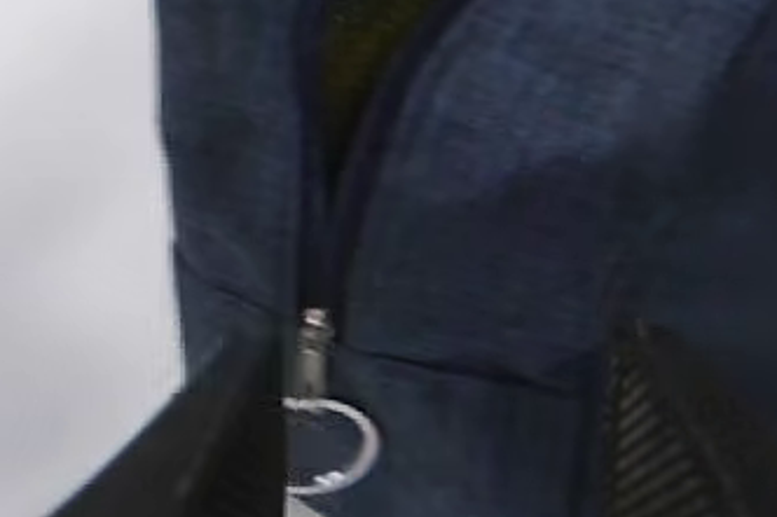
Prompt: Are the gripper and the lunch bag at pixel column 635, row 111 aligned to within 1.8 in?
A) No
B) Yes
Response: B) Yes

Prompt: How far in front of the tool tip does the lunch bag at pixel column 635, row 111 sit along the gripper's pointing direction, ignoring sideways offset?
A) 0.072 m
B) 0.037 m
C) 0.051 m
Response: A) 0.072 m

